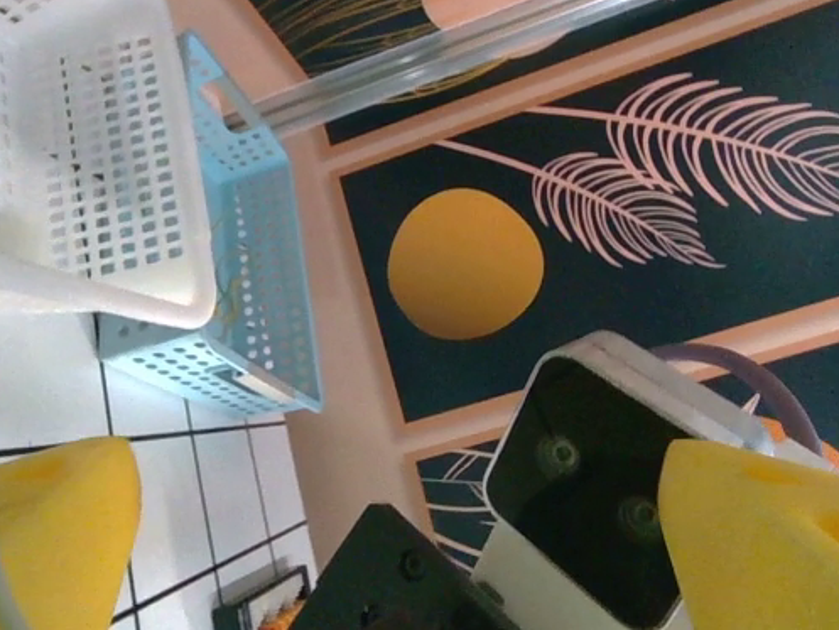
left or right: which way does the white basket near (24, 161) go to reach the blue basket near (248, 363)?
right

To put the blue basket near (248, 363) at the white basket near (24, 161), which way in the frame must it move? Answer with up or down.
up

